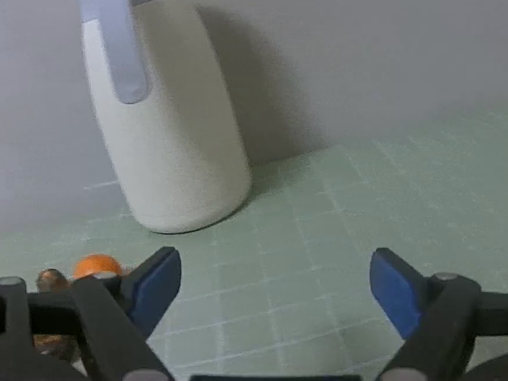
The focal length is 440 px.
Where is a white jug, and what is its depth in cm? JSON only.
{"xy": [170, 90], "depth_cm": 35.8}
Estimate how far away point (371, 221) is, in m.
0.357
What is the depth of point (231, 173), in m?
0.413
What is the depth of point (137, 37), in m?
0.303
